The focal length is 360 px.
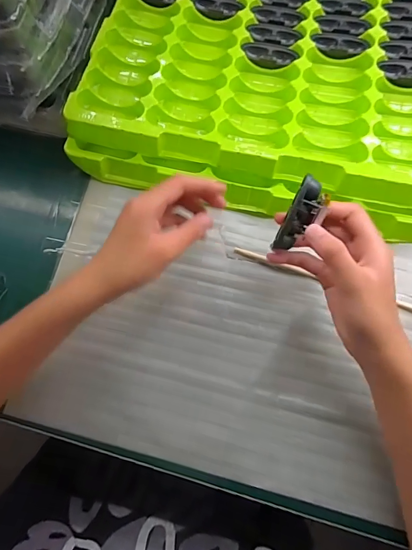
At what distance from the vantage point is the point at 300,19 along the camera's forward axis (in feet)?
1.355

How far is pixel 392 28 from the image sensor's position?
0.406 m

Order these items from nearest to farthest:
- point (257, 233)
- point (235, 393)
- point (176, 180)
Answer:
1. point (176, 180)
2. point (235, 393)
3. point (257, 233)

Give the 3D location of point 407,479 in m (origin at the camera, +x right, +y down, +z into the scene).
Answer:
(0.148, 0.149, 0.301)

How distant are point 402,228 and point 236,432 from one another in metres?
0.247

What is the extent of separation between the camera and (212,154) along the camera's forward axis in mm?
353

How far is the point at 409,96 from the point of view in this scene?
15.24 inches

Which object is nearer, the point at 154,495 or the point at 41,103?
the point at 41,103

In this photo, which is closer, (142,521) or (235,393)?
(235,393)

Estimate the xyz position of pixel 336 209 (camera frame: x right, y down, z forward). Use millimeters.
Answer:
(104, -55, 296)

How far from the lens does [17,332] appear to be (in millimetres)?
271

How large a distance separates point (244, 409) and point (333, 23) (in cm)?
44.2

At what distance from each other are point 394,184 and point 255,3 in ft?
0.925

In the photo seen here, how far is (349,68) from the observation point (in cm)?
39.9

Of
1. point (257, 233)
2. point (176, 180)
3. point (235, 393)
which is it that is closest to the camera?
point (176, 180)

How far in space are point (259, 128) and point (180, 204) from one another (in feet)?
0.474

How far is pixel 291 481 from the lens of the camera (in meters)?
0.329

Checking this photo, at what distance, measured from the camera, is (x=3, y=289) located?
0.362 meters

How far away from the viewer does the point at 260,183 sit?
1.255 feet

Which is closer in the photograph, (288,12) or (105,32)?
(105,32)

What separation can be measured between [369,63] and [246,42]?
0.139m

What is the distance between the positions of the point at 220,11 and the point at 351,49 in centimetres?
16.2

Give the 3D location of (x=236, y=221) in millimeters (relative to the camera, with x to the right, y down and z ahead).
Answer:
(30, -59, 380)
